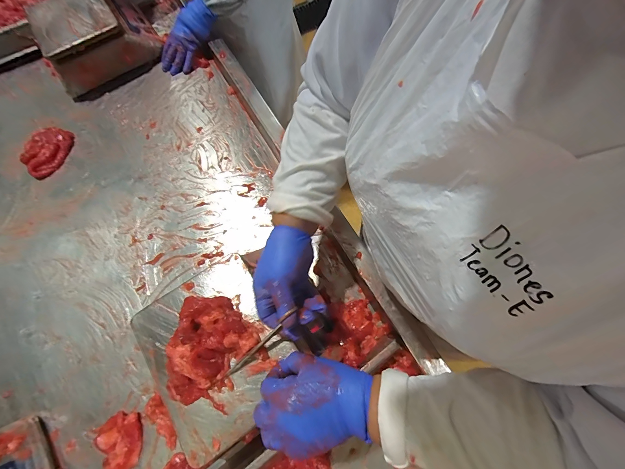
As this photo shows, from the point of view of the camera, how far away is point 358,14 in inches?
10.50

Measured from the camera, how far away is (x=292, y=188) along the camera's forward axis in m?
0.372

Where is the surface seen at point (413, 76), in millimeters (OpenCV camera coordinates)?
(77, -121, 211)

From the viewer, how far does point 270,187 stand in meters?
0.625

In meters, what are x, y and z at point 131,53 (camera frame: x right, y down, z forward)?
(-0.469, -0.468, 0.714)

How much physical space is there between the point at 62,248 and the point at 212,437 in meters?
0.530

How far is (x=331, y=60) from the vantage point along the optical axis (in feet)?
1.045

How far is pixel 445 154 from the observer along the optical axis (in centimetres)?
18.0

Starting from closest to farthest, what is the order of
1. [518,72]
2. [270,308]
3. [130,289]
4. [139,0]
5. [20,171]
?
[518,72], [270,308], [130,289], [20,171], [139,0]

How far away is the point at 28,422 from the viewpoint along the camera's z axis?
45.7 centimetres

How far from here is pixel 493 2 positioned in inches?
5.83

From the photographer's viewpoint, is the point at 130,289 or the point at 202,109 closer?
the point at 130,289

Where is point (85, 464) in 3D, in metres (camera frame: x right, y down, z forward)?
(-0.384, 0.389, 0.466)

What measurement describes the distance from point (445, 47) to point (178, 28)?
2.622ft

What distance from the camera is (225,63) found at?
27.39 inches

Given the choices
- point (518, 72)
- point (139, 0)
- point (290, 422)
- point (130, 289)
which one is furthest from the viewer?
point (139, 0)

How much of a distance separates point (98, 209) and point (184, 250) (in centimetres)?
23.8

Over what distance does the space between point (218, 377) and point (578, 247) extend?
1.300 ft

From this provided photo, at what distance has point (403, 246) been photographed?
0.865 feet

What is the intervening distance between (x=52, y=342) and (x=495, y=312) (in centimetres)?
73.1

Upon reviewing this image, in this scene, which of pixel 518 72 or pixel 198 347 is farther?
pixel 198 347

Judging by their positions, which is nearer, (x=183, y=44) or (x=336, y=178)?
(x=336, y=178)

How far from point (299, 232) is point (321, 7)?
2.214 metres
